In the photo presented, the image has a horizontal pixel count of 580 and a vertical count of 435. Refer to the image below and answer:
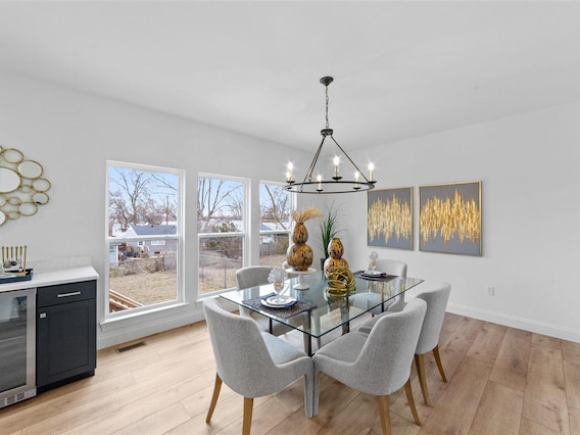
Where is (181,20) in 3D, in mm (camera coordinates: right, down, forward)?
(-715, -1284, 1770)

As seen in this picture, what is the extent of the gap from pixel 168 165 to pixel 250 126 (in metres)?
1.20

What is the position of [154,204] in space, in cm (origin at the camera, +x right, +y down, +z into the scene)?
(-167, -16, 332)

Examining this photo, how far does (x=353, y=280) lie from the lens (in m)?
2.50

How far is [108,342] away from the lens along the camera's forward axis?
286cm

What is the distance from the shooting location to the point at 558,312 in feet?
10.8

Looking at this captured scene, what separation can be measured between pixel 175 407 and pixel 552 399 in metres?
2.86

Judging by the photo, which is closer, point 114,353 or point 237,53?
point 237,53

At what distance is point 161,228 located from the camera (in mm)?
3367

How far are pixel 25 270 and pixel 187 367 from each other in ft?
5.24

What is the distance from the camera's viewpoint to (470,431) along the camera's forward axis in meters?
1.84

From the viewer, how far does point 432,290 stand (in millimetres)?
2010

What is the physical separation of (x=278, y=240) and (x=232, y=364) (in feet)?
10.4

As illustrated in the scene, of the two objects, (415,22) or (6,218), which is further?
(6,218)

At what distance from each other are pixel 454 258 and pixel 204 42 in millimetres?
4024

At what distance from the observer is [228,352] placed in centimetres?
154

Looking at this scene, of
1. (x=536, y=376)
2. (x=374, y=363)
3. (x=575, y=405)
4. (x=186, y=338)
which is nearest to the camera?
(x=374, y=363)

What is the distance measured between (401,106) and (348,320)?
2.52 m

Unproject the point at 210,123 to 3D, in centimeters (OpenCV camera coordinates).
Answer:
(-106, -125, 361)

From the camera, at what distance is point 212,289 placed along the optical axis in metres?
3.83

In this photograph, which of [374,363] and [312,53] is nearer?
[374,363]

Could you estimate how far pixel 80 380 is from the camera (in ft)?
7.48

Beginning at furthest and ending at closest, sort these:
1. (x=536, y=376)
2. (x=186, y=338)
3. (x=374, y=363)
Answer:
(x=186, y=338)
(x=536, y=376)
(x=374, y=363)
